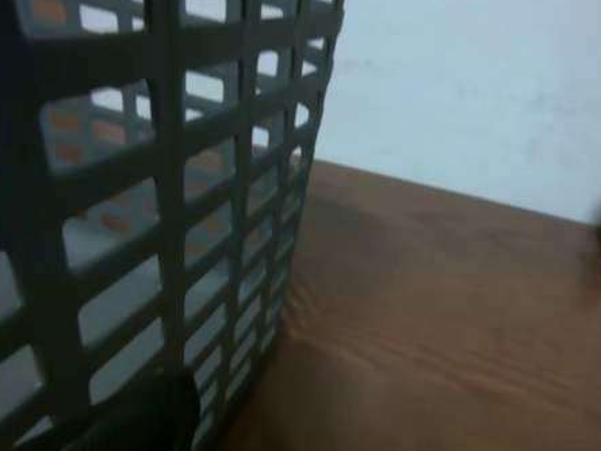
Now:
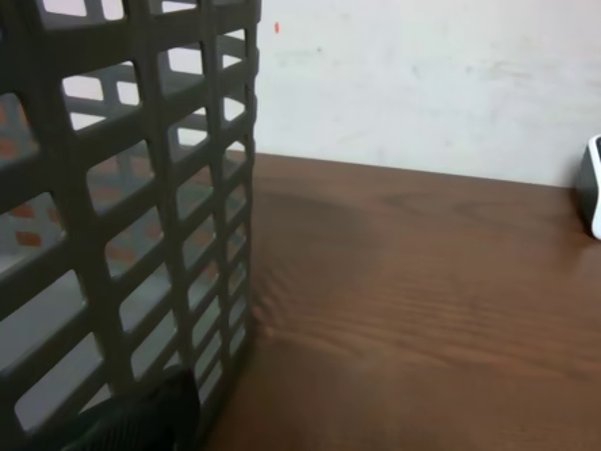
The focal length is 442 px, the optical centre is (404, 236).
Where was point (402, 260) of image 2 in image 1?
[428, 279]
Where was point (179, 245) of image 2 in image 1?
[241, 241]
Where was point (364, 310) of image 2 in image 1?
[388, 324]
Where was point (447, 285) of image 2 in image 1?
[471, 309]
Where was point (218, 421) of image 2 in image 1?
[237, 417]
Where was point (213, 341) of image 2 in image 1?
[249, 337]
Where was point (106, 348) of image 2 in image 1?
[168, 333]
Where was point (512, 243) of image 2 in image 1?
[538, 275]
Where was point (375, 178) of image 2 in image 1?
[407, 193]
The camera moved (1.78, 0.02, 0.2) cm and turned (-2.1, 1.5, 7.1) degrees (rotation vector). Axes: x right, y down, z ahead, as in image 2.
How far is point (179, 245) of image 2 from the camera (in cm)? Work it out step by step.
Same point in image 1: (241, 241)
Lens distortion: small
Corrected for the turn = (241, 241) rotated by (2.1, -1.5, -7.1) degrees = (229, 246)
Disparity in x = 229 - 179 = 50 px
Pixels from centre = 229 - 404 = -175 px
Depth = (focal length · move right - pixels from centre · move ahead) / disparity = (442 · 1.78 - (-175) · 0.2) / 50 = (786.76 - (-35)) / 50 = 821.76 / 50 = 16.4 cm
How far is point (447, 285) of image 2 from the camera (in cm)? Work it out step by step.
Same point in image 1: (471, 309)
Lens distortion: small
Corrected for the turn = (471, 309) rotated by (2.1, -1.5, -7.1) degrees = (466, 284)
Disparity in x = 466 - 447 = 19 px
Pixels from centre = 466 - 404 = 62 px
Depth = (focal length · move right - pixels from centre · move ahead) / disparity = (442 · 1.78 - 62 · 0.2) / 19 = (786.76 - 12.4) / 19 = 774.36 / 19 = 40.8 cm
